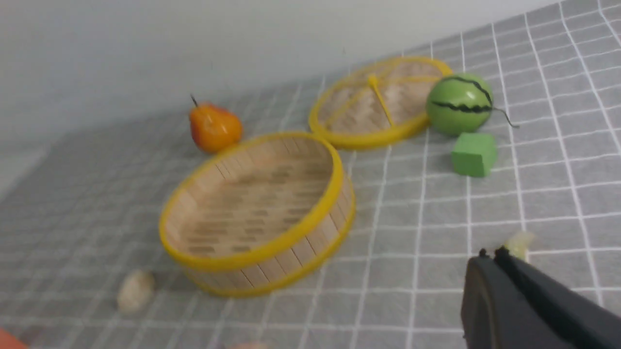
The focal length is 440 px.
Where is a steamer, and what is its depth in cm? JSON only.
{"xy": [311, 247], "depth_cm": 44.8}
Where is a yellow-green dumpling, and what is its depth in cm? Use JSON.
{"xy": [520, 241], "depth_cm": 40.3}
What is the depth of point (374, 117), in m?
0.61
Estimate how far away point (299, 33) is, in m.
0.79
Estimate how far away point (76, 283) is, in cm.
59.1
